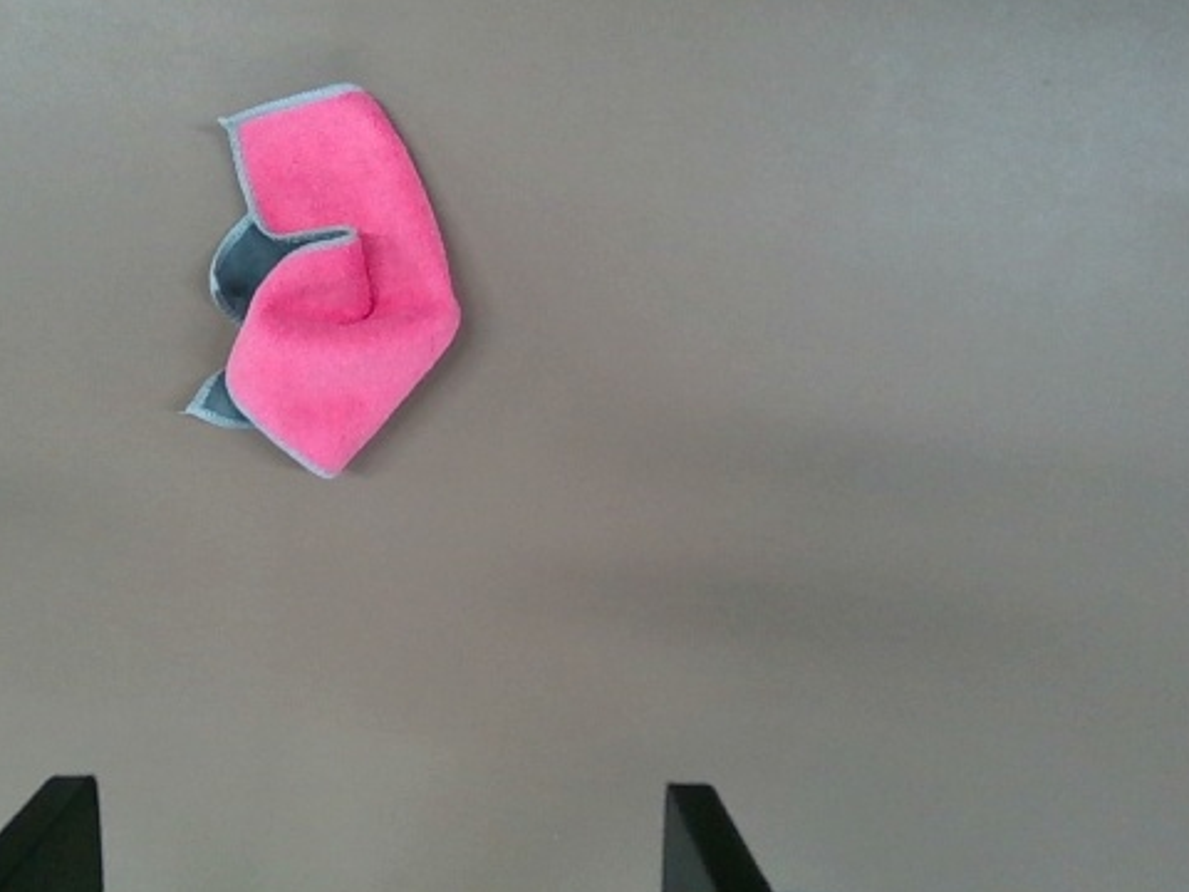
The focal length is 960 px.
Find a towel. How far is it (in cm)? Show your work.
Pixel: (330, 273)
Opposite edges: (310, 470), (356, 88)
Size in the image = √((356 - 310)² + (470 - 88)²) = 385 px
Physical size ≈ 21.2 cm
Distance = focal length × physical size / size in the image = 960 × 21.2 / 385 = 52.9 cm
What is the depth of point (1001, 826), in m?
0.648
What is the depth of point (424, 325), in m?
0.534
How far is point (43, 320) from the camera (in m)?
0.554
